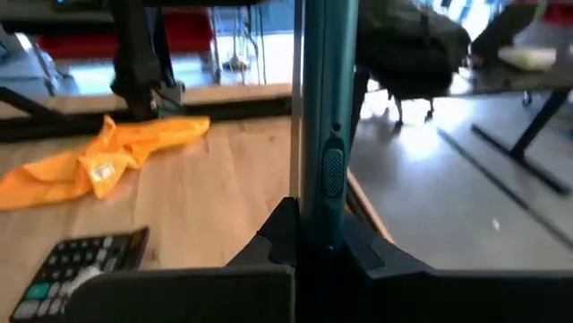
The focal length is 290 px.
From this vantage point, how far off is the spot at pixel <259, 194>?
20.9 inches.
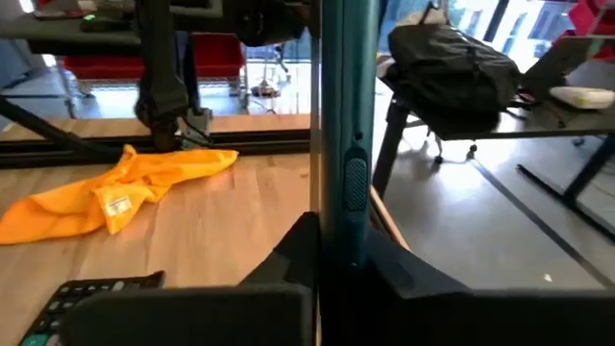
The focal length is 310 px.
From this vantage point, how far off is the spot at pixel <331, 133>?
2.8 inches.
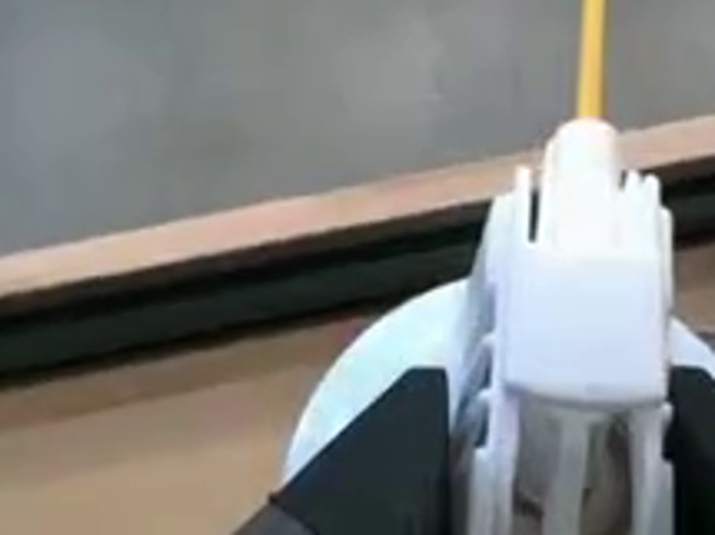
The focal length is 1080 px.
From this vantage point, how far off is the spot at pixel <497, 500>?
3.5 inches.
